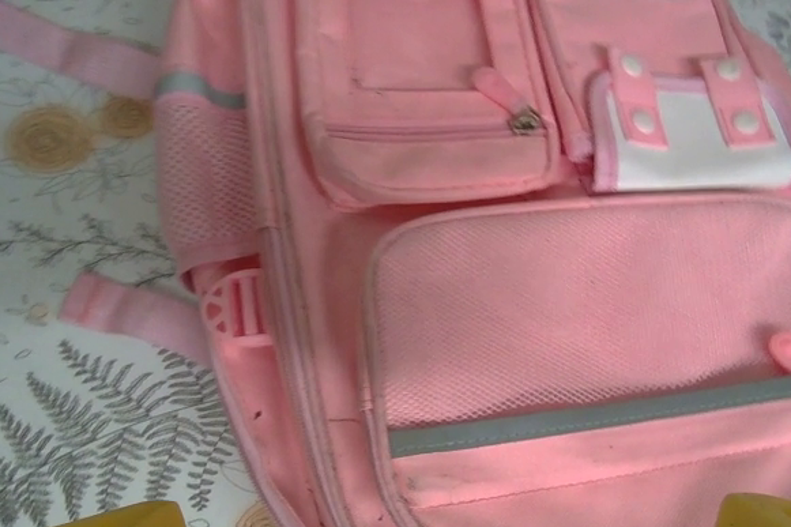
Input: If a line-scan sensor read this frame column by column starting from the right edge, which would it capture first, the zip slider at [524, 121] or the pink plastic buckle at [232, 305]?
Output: the zip slider
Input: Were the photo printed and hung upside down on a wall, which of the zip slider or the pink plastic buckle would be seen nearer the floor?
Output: the zip slider
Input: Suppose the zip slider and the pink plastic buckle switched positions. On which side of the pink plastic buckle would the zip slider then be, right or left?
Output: left
